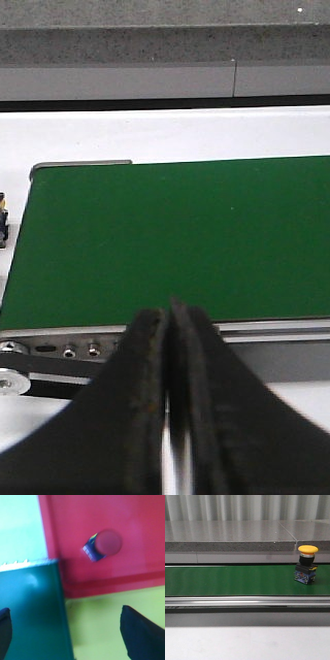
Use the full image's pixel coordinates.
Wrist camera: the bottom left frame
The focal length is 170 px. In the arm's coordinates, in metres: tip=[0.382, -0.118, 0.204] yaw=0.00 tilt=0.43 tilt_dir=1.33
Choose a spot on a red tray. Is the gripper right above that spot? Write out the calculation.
Red tray: pixel (148, 547)
Going straight down, the gripper lands at: (59, 601)
Error right in the picture ~ 0.177 m
Error up in the picture ~ 0.091 m
Picture right, in the arm's axes = (cos(yaw), sin(yaw)) = (cos(0.00), sin(0.00)) = (1.000, 0.000)
Picture up, in the arm's axes = (-sin(yaw), cos(yaw)) = (0.000, 1.000)
Move = error right * picture right + error up * picture up = 0.177 * (1.000, 0.000) + 0.091 * (0.000, 1.000) = (0.177, 0.091) m
Target = tip + move = (0.382, -0.118) + (0.177, 0.091) = (0.559, -0.027) m
Length of the move = sqrt(0.177**2 + 0.091**2) = 0.199 m
Lined up (within 0.02 m)? 0.199 >= 0.02, so no
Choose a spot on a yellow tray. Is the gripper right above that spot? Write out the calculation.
Yellow tray: pixel (111, 625)
Going straight down, the gripper lands at: (59, 601)
Error right in the picture ~ 0.100 m
Error up in the picture ~ -0.054 m
Picture right, in the arm's axes = (cos(yaw), sin(yaw)) = (cos(0.00), sin(0.00)) = (1.000, 0.000)
Picture up, in the arm's axes = (-sin(yaw), cos(yaw)) = (0.000, 1.000)
Move = error right * picture right + error up * picture up = 0.100 * (1.000, 0.000) + (-0.054) * (0.000, 1.000) = (0.100, -0.054) m
Target = tip + move = (0.382, -0.118) + (0.100, -0.054) = (0.482, -0.172) m
Length of the move = sqrt(0.100**2 + (-0.054)**2) = 0.114 m
Lined up (within 0.02 m)? 0.114 >= 0.02, so no
